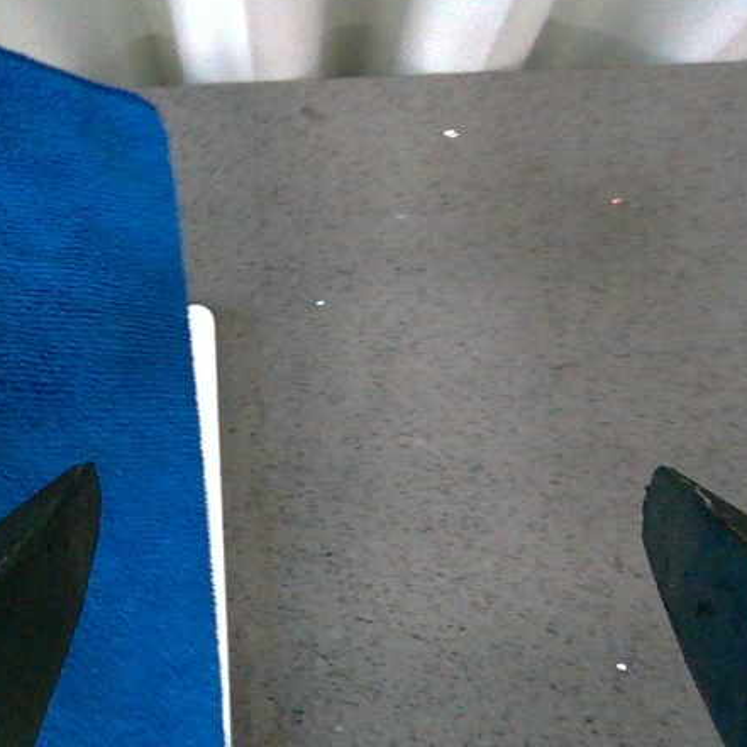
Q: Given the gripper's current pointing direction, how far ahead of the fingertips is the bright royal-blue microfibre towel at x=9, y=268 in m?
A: 0.116 m.
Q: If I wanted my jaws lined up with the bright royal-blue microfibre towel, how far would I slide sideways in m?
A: 0.100 m left.
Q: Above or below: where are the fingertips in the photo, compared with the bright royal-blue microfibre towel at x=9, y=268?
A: Below.
